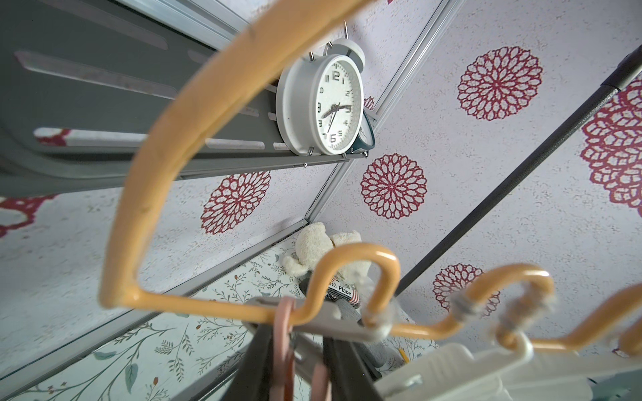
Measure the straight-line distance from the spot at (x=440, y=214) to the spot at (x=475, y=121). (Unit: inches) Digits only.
10.7
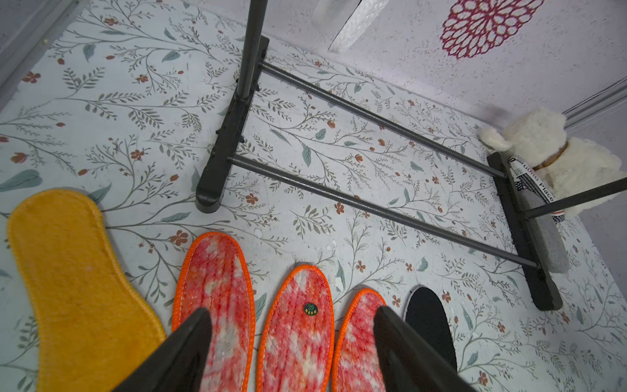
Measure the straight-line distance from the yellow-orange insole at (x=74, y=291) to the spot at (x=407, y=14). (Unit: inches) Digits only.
24.7
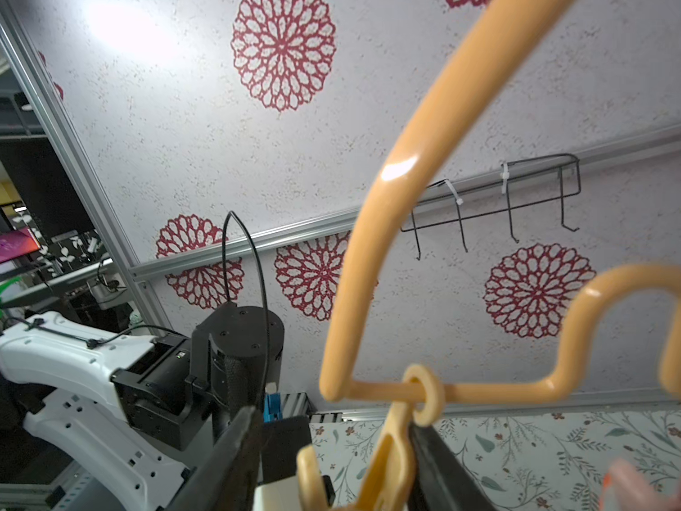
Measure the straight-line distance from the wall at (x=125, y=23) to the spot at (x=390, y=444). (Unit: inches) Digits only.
27.5
